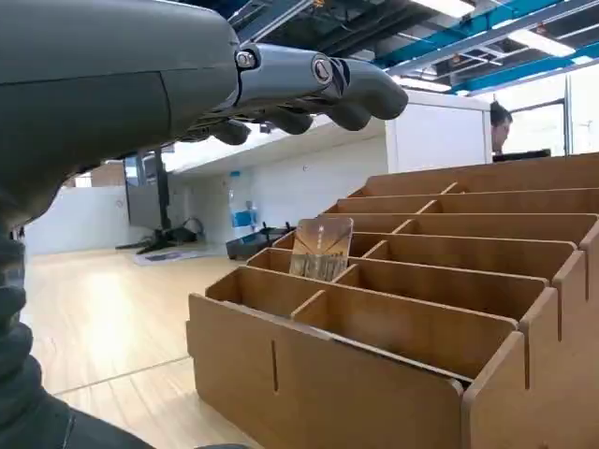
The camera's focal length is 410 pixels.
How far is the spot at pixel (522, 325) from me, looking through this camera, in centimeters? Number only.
13.1

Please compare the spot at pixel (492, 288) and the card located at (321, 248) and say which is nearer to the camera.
spot at pixel (492, 288)

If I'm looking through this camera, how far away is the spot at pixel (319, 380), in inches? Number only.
6.4

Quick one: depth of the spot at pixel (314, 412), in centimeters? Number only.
16.7

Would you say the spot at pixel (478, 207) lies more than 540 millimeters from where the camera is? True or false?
false

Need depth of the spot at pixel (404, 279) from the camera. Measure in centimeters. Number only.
20.0

